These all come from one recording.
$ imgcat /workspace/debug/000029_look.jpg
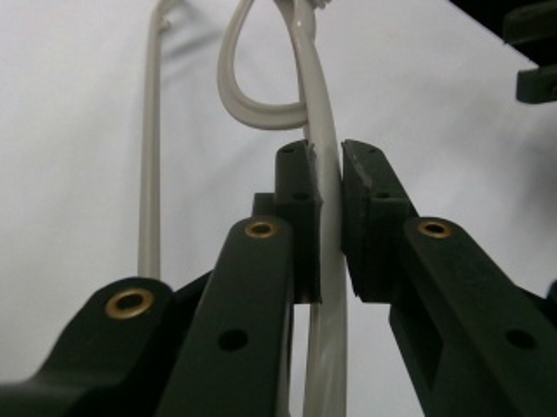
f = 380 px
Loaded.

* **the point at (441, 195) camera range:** 293mm
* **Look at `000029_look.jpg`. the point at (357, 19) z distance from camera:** 370mm
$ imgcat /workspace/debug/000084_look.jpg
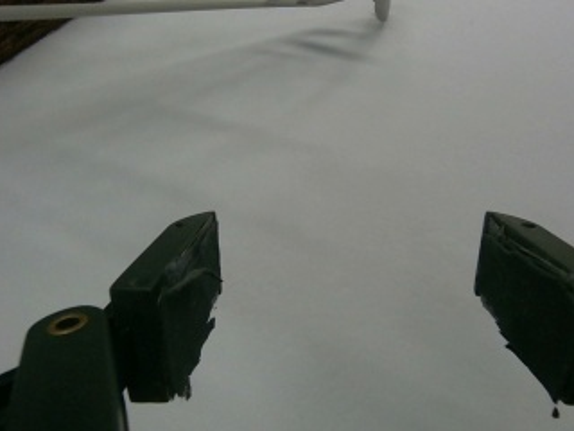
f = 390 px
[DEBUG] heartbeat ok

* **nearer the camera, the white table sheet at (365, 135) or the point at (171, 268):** The point at (171, 268)
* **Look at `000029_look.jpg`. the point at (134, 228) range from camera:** 231mm
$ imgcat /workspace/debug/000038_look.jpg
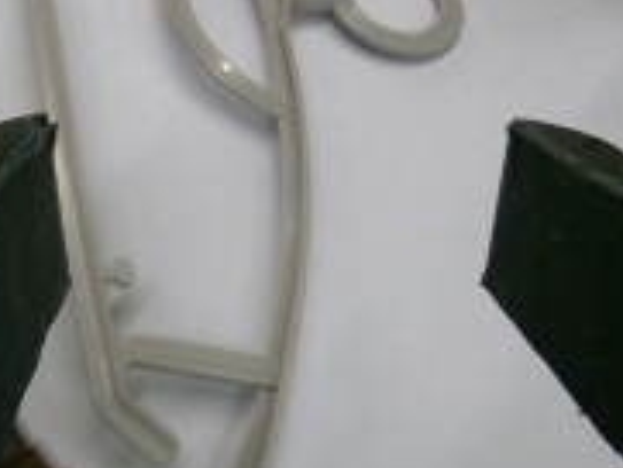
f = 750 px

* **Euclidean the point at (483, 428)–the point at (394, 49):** 156mm
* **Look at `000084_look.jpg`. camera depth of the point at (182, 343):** 78mm
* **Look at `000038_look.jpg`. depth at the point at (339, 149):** 293mm
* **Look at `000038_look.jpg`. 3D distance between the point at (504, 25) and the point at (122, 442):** 245mm
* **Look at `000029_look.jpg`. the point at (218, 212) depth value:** 246mm
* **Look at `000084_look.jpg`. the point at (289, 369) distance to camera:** 170mm
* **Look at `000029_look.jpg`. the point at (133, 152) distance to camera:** 253mm
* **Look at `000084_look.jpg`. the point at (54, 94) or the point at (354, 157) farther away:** The point at (54, 94)
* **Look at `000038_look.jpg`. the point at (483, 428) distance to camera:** 255mm
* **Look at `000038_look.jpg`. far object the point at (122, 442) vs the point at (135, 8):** The point at (135, 8)
